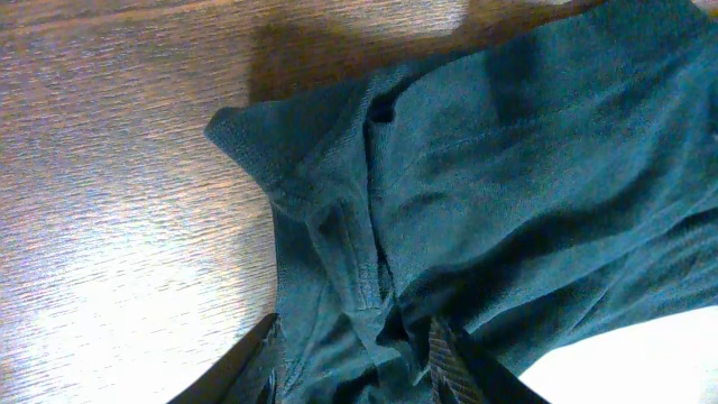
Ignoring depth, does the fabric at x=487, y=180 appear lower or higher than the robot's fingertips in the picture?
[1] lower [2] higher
2
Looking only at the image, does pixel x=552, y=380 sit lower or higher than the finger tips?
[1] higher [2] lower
2
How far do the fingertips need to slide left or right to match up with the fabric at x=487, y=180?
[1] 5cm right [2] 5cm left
1
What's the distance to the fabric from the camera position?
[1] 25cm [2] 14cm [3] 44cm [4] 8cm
2
